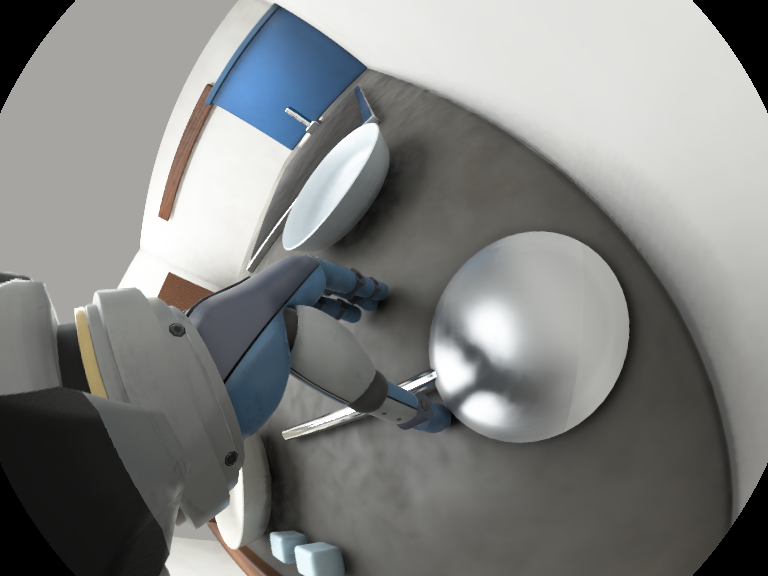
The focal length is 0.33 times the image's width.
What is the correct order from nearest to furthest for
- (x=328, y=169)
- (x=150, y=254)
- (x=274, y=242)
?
(x=328, y=169) < (x=274, y=242) < (x=150, y=254)

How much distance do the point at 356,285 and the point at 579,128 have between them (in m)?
0.145

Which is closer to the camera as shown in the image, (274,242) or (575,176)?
(575,176)

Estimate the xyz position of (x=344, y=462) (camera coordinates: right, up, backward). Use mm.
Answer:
(-29, -127, -154)

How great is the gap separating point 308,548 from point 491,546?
0.434 ft

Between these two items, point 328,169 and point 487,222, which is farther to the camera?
point 328,169

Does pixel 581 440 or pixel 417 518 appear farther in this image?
pixel 417 518

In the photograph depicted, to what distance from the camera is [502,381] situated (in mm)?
93

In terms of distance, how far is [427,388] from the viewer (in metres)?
0.123

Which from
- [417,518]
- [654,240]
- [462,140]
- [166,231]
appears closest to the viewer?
[654,240]

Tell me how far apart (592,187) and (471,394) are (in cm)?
12.6

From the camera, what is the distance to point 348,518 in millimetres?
127

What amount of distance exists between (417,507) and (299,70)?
1777mm

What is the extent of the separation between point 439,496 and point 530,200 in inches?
6.93

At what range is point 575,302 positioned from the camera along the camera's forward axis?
0.269 feet

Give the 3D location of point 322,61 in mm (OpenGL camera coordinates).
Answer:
(-359, 1324, -1038)

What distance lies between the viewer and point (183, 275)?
320.1 cm

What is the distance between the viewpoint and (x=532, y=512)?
0.066 meters

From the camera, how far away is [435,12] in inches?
3.13

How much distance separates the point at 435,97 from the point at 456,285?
30.8cm

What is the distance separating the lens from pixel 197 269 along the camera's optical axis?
3.274 m

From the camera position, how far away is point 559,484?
0.214ft

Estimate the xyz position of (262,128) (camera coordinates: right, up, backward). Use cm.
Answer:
(-79.3, 104.0, -130.0)
